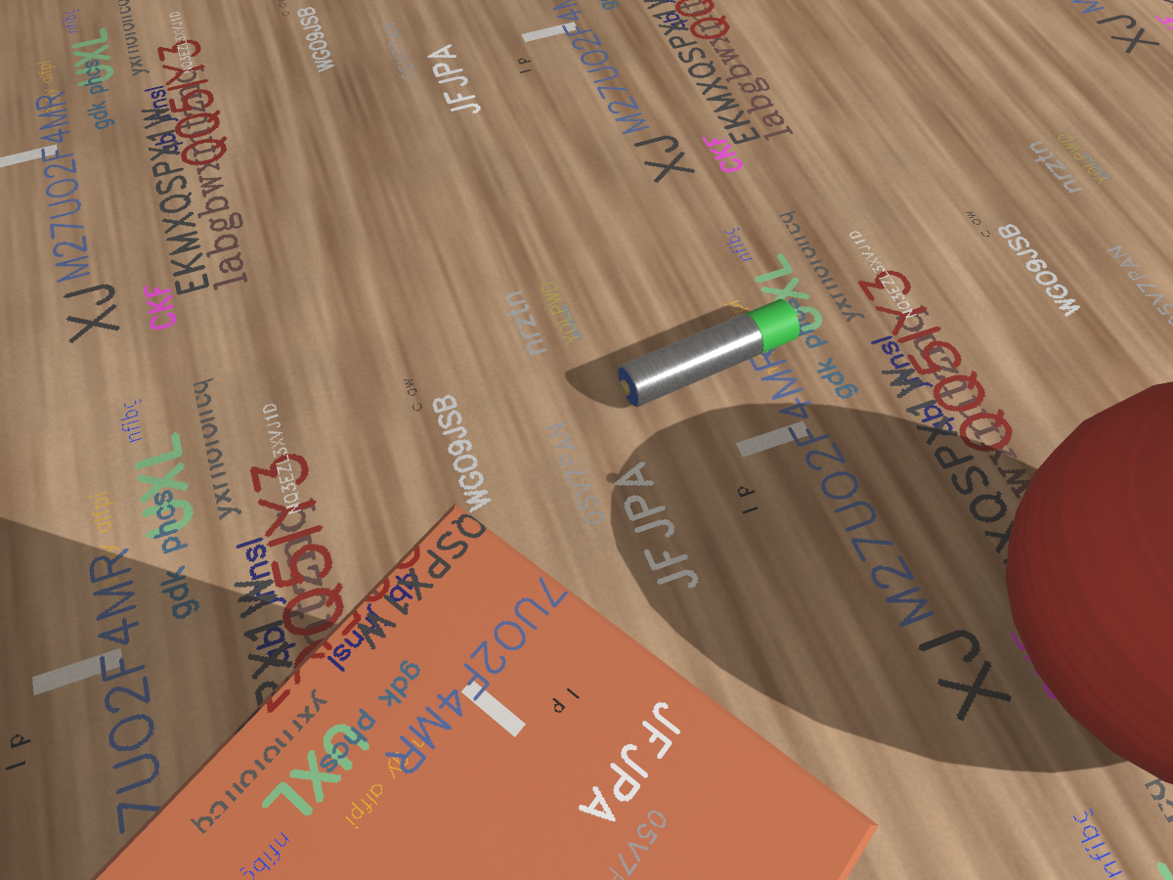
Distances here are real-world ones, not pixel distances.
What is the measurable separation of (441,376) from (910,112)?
158mm

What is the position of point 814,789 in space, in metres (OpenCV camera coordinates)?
(0.025, 0.038, 0.103)

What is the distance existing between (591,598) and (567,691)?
0.09 m

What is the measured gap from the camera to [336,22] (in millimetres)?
292

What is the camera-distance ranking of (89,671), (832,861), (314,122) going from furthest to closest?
(314,122) → (89,671) → (832,861)

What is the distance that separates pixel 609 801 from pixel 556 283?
0.16m

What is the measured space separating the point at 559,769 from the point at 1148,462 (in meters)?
0.11

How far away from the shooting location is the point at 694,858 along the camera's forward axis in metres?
0.10

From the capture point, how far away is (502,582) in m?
0.12

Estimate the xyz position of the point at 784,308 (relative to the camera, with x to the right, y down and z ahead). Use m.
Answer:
(0.047, -0.031, 0.223)

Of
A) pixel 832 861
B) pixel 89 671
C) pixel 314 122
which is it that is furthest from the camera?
pixel 314 122

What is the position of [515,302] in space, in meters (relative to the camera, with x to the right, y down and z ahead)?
(-0.018, -0.035, 0.237)

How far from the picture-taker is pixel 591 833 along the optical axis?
0.10 metres

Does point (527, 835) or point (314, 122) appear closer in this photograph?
point (527, 835)

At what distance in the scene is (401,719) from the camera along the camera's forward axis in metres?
0.11

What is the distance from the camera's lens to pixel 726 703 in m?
0.19

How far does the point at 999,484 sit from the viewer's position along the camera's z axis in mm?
211

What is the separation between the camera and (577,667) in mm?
110

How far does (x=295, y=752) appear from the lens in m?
0.10

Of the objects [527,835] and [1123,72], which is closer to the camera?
[527,835]

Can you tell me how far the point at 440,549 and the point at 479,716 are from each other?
22mm

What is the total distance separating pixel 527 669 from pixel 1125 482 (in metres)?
0.10

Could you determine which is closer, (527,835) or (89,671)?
(527,835)
